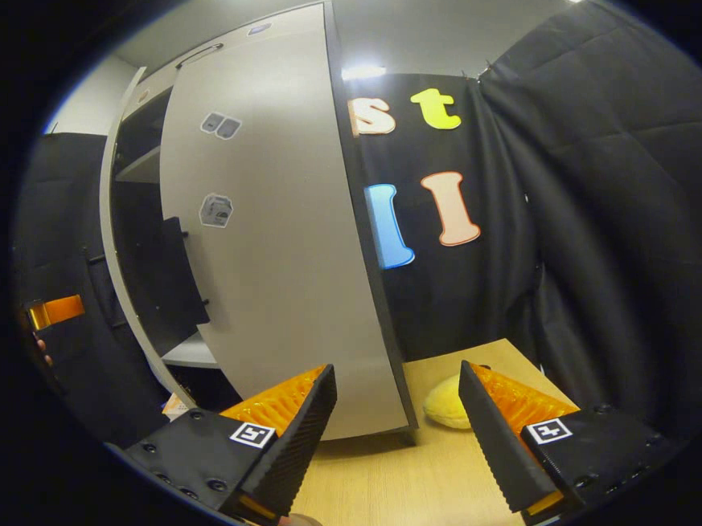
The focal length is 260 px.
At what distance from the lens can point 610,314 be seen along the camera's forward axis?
456 mm

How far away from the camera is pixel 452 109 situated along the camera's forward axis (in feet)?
2.95

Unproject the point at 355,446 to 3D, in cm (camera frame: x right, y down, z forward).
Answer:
(-1.7, 51.8, 48.9)

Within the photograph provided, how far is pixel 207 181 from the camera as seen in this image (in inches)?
9.99

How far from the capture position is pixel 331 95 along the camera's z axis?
0.25 m

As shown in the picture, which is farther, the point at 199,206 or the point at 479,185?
the point at 479,185

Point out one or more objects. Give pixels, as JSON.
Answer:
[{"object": "counter", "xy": [402, 479]}]

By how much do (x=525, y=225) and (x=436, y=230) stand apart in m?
0.38

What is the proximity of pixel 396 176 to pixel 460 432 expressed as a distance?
0.92 meters

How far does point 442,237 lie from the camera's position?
0.88 meters

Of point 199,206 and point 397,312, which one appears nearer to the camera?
point 199,206

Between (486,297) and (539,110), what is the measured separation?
86.2 cm

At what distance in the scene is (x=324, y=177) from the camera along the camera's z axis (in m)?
0.27

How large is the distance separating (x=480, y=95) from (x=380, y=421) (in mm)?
1454

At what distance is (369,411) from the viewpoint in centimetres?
33.5

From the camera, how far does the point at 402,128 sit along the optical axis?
2.872ft

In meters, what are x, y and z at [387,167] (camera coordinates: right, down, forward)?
(0.124, -0.394, 0.865)

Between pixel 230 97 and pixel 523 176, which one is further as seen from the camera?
pixel 523 176
